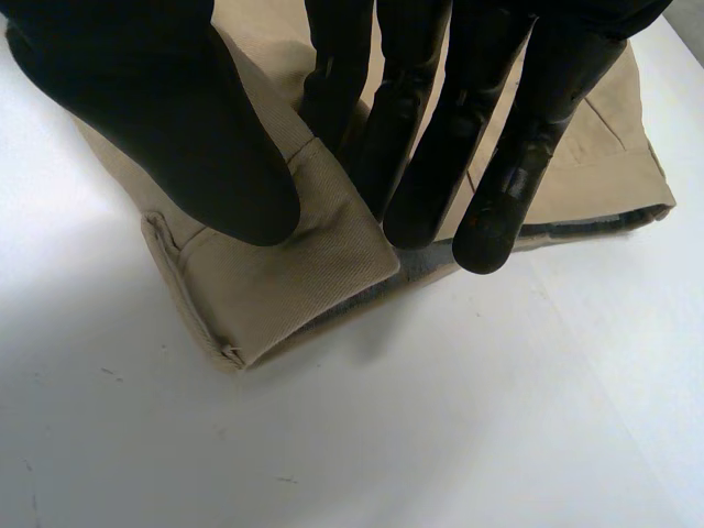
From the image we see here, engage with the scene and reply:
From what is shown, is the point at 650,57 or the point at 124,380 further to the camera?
the point at 650,57

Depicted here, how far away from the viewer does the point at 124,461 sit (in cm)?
14.6

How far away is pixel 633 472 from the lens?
0.228 metres

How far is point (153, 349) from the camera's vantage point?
0.525 feet

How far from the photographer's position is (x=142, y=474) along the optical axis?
5.75 inches

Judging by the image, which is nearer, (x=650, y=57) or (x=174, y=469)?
(x=174, y=469)

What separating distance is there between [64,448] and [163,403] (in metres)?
0.032

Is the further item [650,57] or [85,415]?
[650,57]

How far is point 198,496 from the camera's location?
0.149m

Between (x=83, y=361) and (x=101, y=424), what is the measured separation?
0.90 inches

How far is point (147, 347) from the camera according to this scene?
160 millimetres

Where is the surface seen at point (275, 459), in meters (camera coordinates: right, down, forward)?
(-0.027, 0.075, 0.163)

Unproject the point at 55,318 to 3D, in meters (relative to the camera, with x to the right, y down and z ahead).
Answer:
(-0.104, 0.021, 0.153)

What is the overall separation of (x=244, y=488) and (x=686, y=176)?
0.523 meters

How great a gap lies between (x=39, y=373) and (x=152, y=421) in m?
0.041

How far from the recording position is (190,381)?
0.161m

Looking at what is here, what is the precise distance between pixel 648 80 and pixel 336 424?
55.8 centimetres

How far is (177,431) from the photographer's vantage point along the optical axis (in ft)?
0.507

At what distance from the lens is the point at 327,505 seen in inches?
6.42

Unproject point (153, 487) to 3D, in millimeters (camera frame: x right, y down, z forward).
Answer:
(-66, 77, 146)
